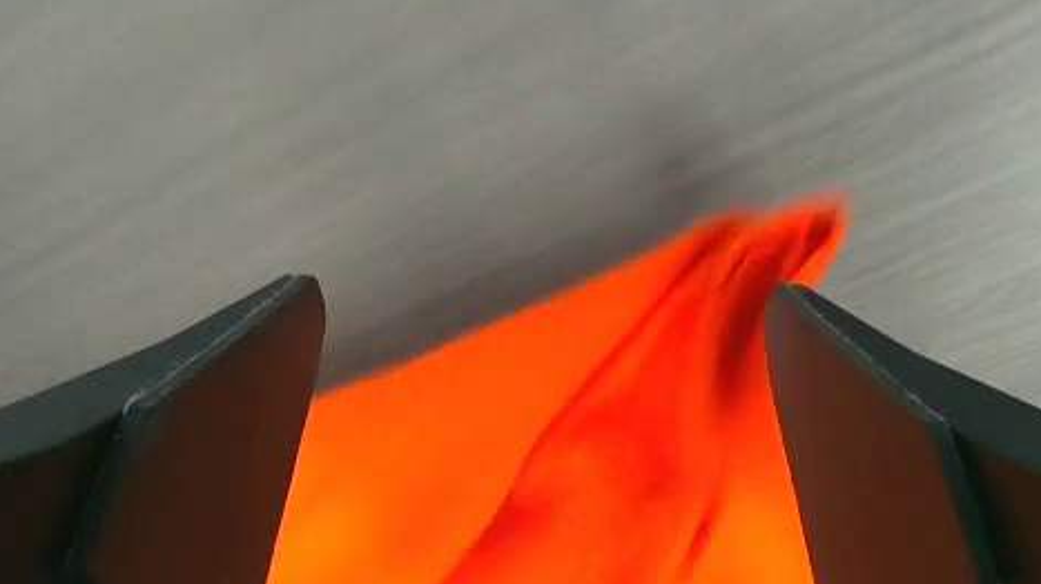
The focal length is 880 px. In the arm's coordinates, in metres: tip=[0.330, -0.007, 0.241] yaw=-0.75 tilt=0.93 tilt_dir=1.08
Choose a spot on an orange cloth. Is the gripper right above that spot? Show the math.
Orange cloth: pixel (542, 531)
Where the gripper would land: (714, 243)
Error right in the image ≈ -0.068 m
Error up in the image ≈ -0.119 m
Image right, in the arm's axes = (cos(yaw), sin(yaw)) = (cos(-0.75), sin(-0.75)) = (0.732, -0.682)
Image up, in the arm's axes = (-sin(yaw), cos(yaw)) = (0.682, 0.732)
Move = error right · image right + error up · image up = -0.068 · (0.732, -0.682) + (-0.119) · (0.682, 0.732) = (-0.131, -0.041) m
New position = tip + move = (0.330, -0.007) + (-0.131, -0.041) = (0.199, -0.048) m
Distance to move = √((-0.131)² + (-0.041)²) = 0.137 m
Lined up (within 0.02 m)? 0.137 ≥ 0.02, so no
